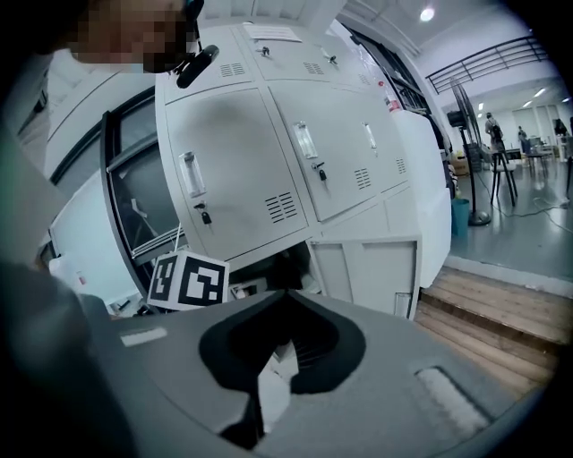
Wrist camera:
the spot at 312,216 depth from viewpoint - 13.8 inches
the spot at 357,156 distance to camera - 14.9 inches
the spot at 350,194 z distance from camera - 14.7 inches
the spot at 204,175 depth (from camera) - 10.5 inches
real distance the spot at 312,216 to the spot at 311,220 - 0.5 inches
the spot at 192,198-to-spot at 312,226 depth gap - 3.6 inches
